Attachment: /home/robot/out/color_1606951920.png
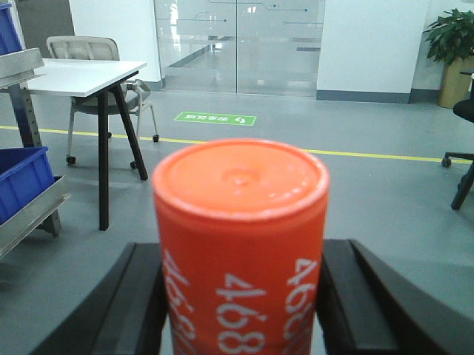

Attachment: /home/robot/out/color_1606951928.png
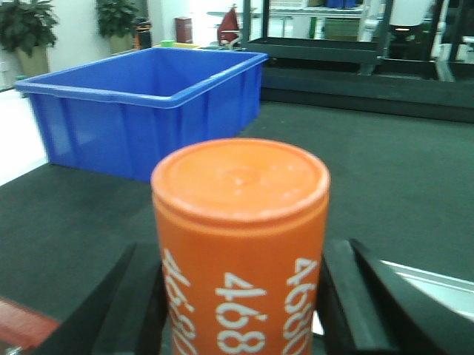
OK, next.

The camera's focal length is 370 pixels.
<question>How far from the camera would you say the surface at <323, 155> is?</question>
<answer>79 cm.</answer>
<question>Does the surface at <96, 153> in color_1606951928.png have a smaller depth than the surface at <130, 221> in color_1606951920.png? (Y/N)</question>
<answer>Y.</answer>
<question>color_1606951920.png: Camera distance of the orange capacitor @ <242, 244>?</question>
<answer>7 cm.</answer>
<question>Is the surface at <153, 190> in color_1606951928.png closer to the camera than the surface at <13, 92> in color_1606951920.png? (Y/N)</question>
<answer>Y.</answer>
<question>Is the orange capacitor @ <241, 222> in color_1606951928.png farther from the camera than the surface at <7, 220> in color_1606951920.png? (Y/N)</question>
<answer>N.</answer>
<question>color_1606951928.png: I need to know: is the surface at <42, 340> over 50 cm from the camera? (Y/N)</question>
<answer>N.</answer>
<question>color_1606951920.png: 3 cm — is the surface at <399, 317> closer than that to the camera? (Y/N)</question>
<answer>N.</answer>
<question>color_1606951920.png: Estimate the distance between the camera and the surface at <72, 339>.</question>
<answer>7 cm.</answer>
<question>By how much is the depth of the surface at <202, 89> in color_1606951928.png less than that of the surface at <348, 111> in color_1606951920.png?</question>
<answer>294 cm.</answer>
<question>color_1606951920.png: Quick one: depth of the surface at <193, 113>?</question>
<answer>355 cm.</answer>
